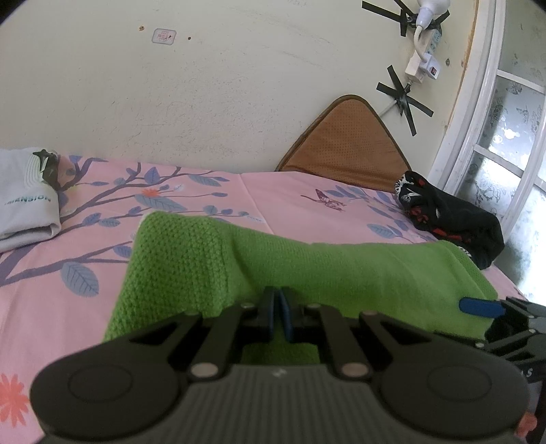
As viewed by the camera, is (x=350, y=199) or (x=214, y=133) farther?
(x=350, y=199)

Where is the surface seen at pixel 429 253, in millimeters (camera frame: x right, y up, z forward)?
(169, -23, 250)

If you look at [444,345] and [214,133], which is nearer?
[444,345]

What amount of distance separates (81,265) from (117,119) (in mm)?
260

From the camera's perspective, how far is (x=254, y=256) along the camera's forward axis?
150 millimetres

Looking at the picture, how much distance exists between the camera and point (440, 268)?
9.20 inches

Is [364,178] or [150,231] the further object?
[364,178]

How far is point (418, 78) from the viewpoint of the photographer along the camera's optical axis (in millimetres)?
418

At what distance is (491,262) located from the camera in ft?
1.155

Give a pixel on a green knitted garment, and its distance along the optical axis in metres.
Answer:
(307,269), 0.155 metres

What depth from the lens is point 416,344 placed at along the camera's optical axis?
0.232 ft

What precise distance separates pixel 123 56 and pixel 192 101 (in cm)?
13.9

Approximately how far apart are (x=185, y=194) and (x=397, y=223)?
33.7cm

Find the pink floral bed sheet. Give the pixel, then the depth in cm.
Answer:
(85, 301), 12.6 cm

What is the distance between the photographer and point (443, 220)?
36.9 centimetres

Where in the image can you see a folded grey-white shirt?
[24,212]

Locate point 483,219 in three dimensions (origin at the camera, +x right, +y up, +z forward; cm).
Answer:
(36.1, 2.4, 33.9)

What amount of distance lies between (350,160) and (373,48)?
0.251 meters

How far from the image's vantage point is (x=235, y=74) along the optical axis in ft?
1.090

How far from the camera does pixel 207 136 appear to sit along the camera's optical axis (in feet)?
1.233
